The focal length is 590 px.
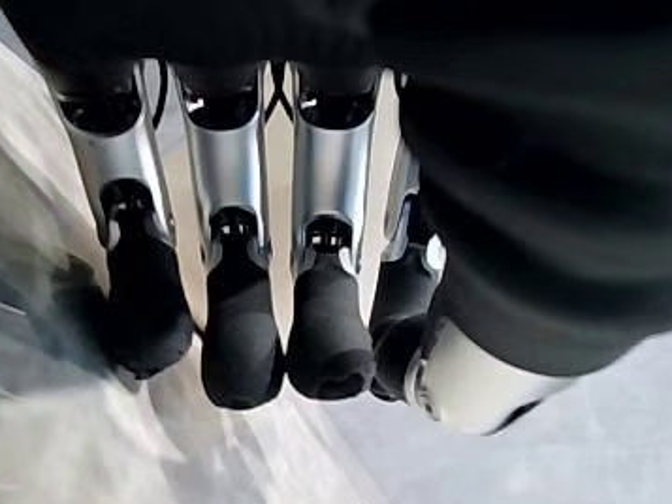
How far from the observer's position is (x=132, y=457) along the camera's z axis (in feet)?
0.341

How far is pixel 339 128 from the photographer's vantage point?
5.04 inches

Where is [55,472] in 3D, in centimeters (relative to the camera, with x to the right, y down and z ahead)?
(-4.1, 3.2, 8.1)

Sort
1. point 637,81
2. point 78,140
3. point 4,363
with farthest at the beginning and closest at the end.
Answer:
point 78,140 > point 4,363 > point 637,81

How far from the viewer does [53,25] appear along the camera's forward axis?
71 mm

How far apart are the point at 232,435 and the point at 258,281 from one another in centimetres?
5.1

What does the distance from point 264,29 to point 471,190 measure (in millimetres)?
30

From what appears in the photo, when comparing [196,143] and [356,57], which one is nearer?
[356,57]

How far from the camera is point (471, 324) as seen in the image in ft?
0.312

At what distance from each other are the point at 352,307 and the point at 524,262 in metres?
0.066

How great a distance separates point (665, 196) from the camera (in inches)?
2.40

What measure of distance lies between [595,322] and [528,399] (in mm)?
35

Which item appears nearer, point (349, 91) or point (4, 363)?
point (4, 363)

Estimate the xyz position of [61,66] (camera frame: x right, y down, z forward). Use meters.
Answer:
(-0.043, -0.028, 0.092)

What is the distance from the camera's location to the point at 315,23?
6.6 centimetres

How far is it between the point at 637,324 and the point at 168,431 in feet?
0.302

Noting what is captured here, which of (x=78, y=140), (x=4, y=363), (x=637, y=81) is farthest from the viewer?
(x=78, y=140)

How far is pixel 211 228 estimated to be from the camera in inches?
5.59

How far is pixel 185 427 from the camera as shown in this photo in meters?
0.132

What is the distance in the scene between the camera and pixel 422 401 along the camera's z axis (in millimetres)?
124

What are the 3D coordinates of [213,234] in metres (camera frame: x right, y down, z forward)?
(-0.030, -0.004, 0.142)

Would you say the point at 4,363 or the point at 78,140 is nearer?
the point at 4,363

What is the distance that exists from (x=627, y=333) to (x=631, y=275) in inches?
0.47
